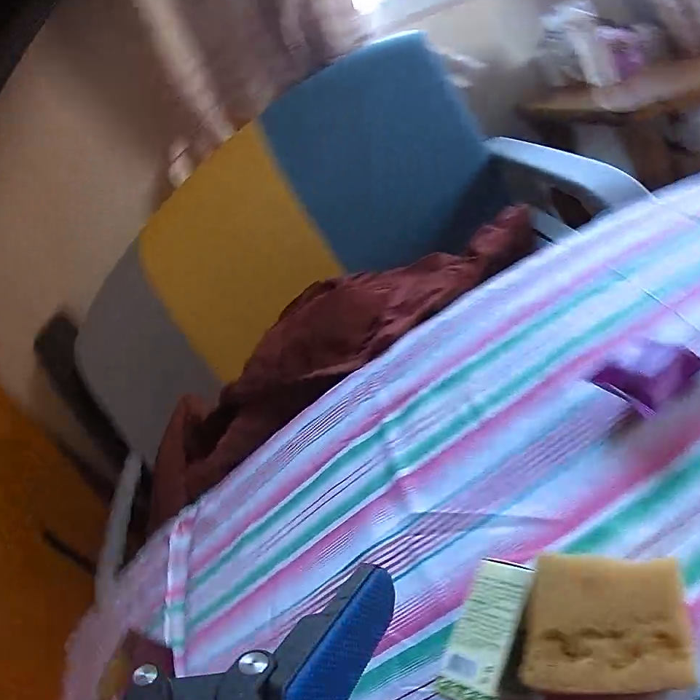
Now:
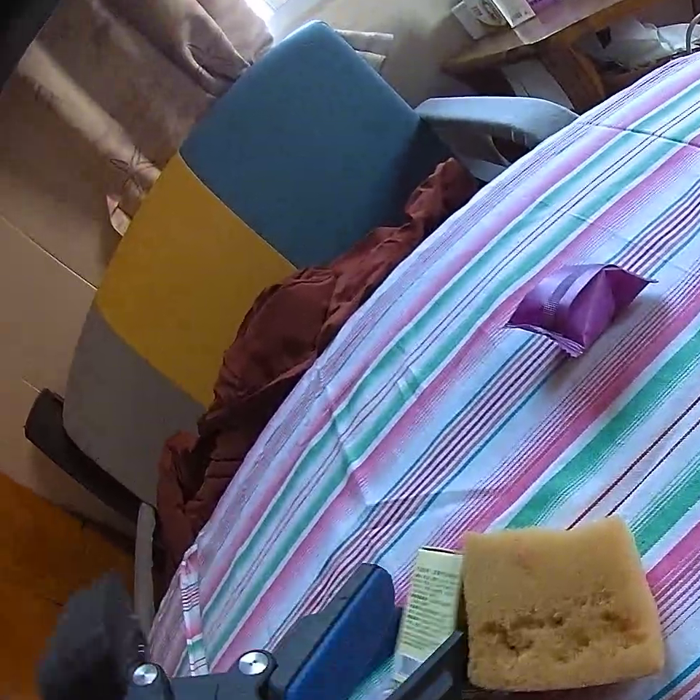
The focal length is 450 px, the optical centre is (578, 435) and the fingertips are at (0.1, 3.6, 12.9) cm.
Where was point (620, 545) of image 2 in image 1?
[673, 580]
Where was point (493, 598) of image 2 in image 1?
[557, 609]
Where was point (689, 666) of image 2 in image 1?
out of view
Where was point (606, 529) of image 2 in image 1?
[664, 565]
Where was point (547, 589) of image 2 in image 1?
[608, 607]
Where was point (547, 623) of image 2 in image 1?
[606, 635]
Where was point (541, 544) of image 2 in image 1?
[608, 569]
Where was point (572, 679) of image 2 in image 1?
[621, 685]
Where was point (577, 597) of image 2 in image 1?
[636, 616]
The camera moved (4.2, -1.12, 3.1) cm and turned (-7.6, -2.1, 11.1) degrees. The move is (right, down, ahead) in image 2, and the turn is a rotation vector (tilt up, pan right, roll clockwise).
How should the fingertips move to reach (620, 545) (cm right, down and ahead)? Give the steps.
In image 1: (673, 580)
Lens distortion: too large to triangulate
Depth by eye ~ 15.1 cm
Right of the camera = (x - centre x) * depth / focal length = (620 - 578) * 15.1 / 450 = 1.4 cm
Down from the camera = (y - centre y) * depth / focal length = (545 - 435) * 15.1 / 450 = 3.7 cm
Offset = (right, down, depth) - fingertips = (1.4, 3.7, 15.1) - (0.1, 3.6, 12.9) = (1.3, 0.1, 2.2) cm
Would the fingertips close on that exact spot? no
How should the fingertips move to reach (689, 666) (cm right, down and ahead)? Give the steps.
In image 1: out of view, so can't triangulate
Depth by eye ~ 14.6 cm
Right of the camera ~ 4.1 cm
Down from the camera ~ 8.5 cm
Offset = (right, down, depth) - fingertips = (4.1, 8.5, 14.6) - (0.1, 3.6, 12.9) = (4.0, 4.9, 1.7) cm
Would the fingertips close on that exact spot? no
